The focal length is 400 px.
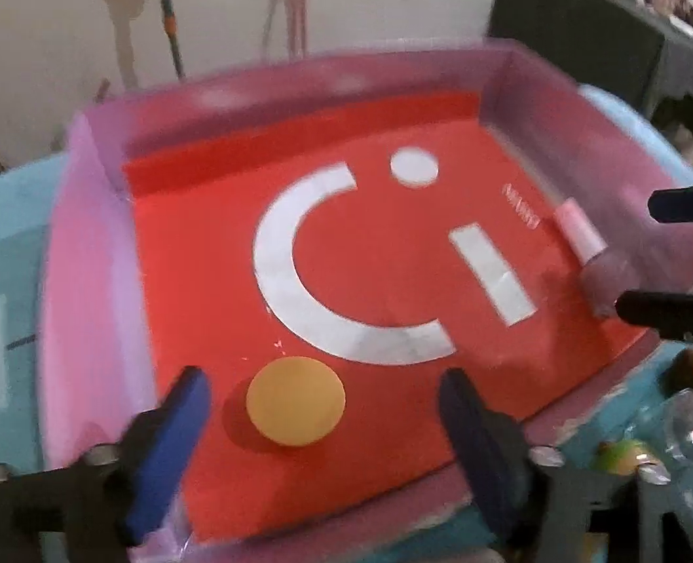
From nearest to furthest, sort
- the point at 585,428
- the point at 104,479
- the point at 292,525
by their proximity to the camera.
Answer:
the point at 104,479
the point at 292,525
the point at 585,428

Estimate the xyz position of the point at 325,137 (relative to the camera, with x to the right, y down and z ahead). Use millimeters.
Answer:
(-13, -93, 249)

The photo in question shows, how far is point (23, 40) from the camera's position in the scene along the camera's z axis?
693 mm

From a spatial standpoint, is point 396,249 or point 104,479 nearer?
point 104,479

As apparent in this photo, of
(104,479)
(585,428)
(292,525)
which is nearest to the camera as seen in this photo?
(104,479)

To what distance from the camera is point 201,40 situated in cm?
96.4

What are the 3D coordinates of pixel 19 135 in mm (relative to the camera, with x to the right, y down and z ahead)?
(-1027, -457, 907)

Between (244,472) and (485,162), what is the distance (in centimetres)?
24.0

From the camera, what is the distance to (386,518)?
119 millimetres

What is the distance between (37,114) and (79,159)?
1.18 meters

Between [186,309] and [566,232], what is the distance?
8.77 inches

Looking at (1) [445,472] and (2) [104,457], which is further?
(1) [445,472]

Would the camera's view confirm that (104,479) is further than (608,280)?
No

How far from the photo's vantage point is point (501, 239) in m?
0.23

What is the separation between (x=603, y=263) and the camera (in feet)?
0.65

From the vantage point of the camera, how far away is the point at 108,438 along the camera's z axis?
0.376 feet

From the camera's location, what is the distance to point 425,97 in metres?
0.26

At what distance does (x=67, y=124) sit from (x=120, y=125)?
3.753 ft

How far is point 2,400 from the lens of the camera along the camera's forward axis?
0.15 meters

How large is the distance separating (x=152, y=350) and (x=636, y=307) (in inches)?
8.65

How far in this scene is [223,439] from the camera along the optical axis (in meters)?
0.15

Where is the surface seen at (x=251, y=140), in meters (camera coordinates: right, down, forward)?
(-0.056, -0.084, 0.228)

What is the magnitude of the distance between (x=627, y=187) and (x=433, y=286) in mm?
155
